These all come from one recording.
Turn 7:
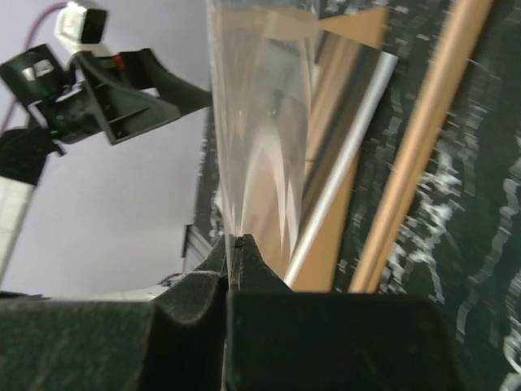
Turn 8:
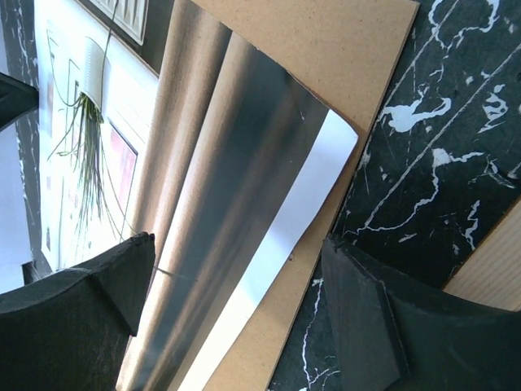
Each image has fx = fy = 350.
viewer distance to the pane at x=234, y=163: 177 mm
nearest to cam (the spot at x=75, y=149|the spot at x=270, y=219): the spot at x=270, y=219
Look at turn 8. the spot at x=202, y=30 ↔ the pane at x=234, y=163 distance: 66 mm
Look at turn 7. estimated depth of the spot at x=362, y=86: 435 mm
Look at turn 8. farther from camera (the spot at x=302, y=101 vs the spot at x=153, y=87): the spot at x=153, y=87
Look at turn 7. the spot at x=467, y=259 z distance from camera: 332 mm
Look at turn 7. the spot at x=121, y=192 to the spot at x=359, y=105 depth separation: 364 mm
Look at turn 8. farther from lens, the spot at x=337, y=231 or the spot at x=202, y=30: the spot at x=202, y=30
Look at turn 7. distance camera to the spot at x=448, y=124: 350 mm
